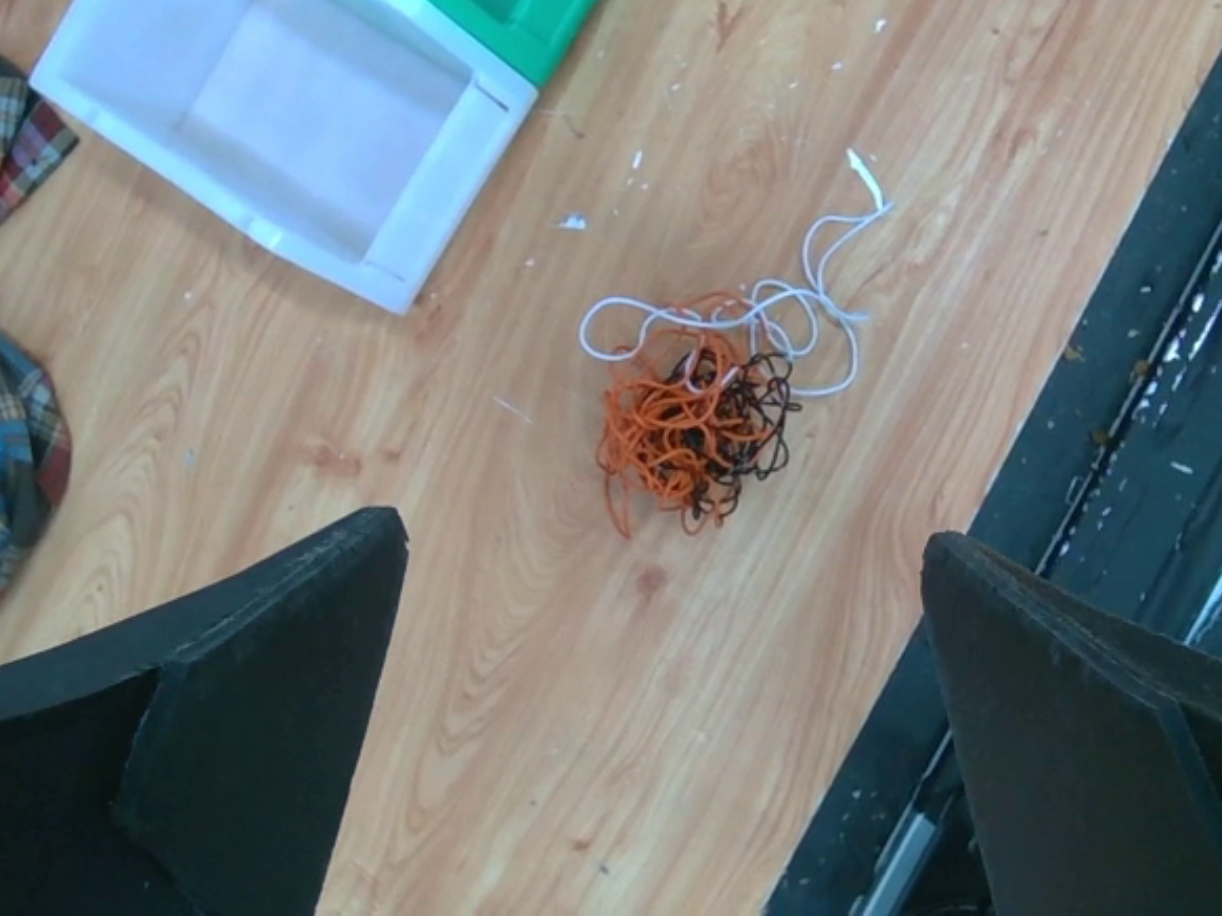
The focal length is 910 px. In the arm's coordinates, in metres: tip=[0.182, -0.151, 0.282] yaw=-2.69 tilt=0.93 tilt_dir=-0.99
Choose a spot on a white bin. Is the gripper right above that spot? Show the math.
White bin: pixel (95, 57)
Where the gripper would land: (773, 488)
Offset right in the picture ≈ -0.295 m
Offset up in the picture ≈ 0.187 m
Picture right, in the arm's axes = (cos(yaw), sin(yaw)) = (cos(-2.69), sin(-2.69)) = (-0.900, -0.436)
Picture up, in the arm's axes = (-sin(yaw), cos(yaw)) = (0.436, -0.900)
Move = offset right * picture right + offset up * picture up = -0.295 * (-0.900, -0.436) + 0.187 * (0.436, -0.900) = (0.347, -0.040) m
Target = tip + move = (0.182, -0.151) + (0.347, -0.040) = (0.529, -0.191) m
Length of the move = sqrt(0.347^2 + (-0.040)^2) = 0.349 m
Lined up (within 0.02 m)? 0.349 >= 0.02, so no
